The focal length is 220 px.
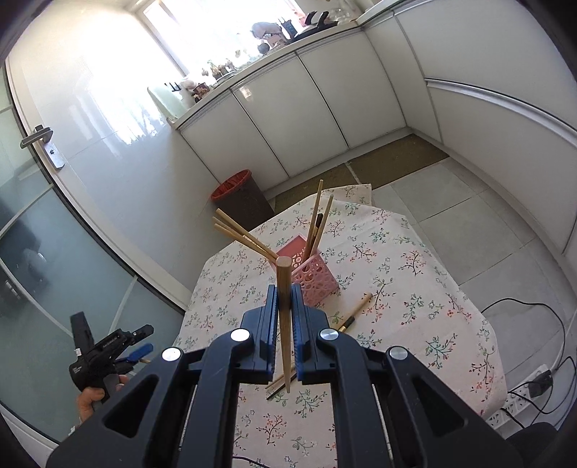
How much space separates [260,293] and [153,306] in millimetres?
326

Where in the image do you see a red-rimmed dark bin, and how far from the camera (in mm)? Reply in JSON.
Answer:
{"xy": [240, 196], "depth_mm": 1071}

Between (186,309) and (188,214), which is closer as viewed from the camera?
(186,309)

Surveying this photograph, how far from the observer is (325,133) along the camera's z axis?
3.660 feet

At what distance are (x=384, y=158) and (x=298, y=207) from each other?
0.745 metres

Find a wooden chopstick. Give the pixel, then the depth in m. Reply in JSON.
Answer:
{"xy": [284, 288], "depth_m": 0.111}

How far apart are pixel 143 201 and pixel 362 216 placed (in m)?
0.773

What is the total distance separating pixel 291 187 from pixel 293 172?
0.101 metres

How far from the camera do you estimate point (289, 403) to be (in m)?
0.269

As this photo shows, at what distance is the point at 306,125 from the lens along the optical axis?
1.088m

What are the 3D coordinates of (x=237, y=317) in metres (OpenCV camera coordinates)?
(-0.103, 0.175, 0.463)

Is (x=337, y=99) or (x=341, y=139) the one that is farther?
(x=341, y=139)

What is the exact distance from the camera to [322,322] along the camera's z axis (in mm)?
92

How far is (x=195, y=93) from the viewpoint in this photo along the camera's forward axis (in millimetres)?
1320

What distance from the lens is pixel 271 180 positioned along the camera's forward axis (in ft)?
4.312

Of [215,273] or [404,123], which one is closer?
[215,273]

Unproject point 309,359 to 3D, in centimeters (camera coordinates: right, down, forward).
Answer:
(0.9, 4.4, 7.2)

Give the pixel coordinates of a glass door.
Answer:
(54, 216)

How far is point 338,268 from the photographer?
16.41 inches

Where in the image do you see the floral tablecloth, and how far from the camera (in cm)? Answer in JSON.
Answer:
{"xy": [397, 274], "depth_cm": 33.4}

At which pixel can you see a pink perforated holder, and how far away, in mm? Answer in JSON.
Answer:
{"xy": [313, 275], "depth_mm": 351}

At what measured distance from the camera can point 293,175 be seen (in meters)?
1.292
